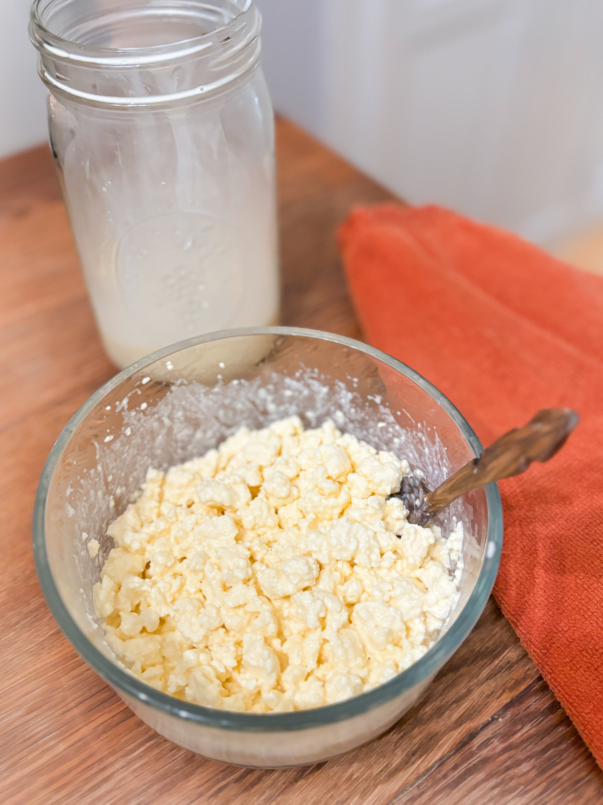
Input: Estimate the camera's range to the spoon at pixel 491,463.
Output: 364 mm
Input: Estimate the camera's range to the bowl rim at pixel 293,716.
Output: 334 mm
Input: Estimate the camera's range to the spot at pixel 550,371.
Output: 505 mm
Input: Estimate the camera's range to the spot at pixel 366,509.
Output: 422 mm
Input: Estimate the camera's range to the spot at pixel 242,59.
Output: 415 mm
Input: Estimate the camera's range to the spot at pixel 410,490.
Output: 436 mm
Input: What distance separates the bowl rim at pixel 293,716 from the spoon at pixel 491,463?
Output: 106 mm
